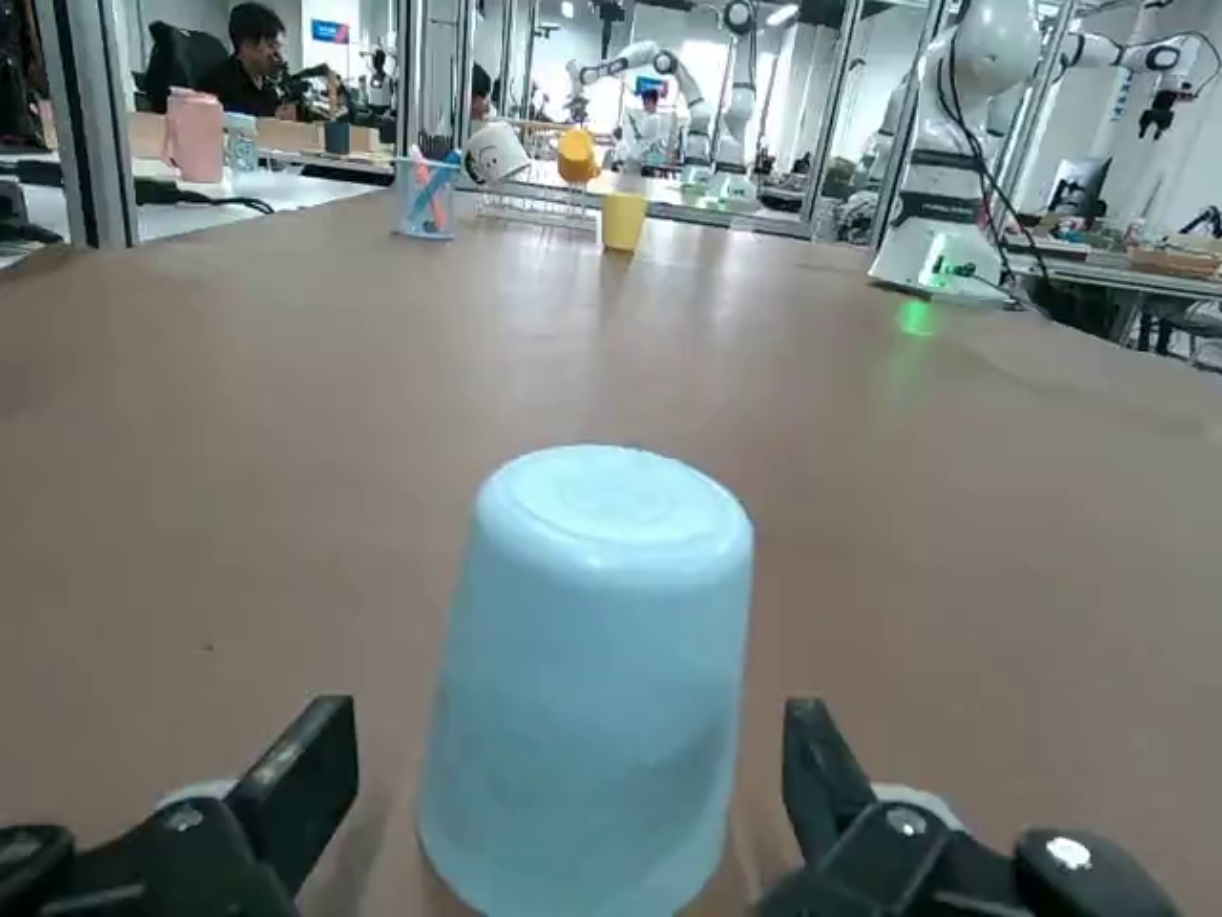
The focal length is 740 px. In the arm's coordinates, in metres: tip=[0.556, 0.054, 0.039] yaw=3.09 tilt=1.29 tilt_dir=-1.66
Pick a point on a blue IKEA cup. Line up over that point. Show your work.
Blue IKEA cup: at (589, 669)
Going straight down, the gripper lands at: (575, 709)
Error right in the picture ≈ 0.002 m
Error up in the picture ≈ -0.015 m, after correcting for the viewing angle (in raw pixels, the point is above the landing spot)
Picture right, in the arm's axes = (cos(yaw), sin(yaw)) = (cos(3.09), sin(3.09)) = (-0.999, 0.052)
Picture up, in the arm's axes = (-sin(yaw), cos(yaw)) = (-0.052, -0.999)
Move = error right × picture right + error up × picture up = 0.002 × (-0.999, 0.052) + (-0.015) × (-0.052, -0.999) = (-0.001, 0.015) m
Target = tip + move = (0.556, 0.054) + (-0.001, 0.015) = (0.555, 0.069) m
Length of the move = √((-0.001)² + 0.015²) = 0.015 m
Lined up already (within 0.02 m)? 0.015 < 0.02, so yes
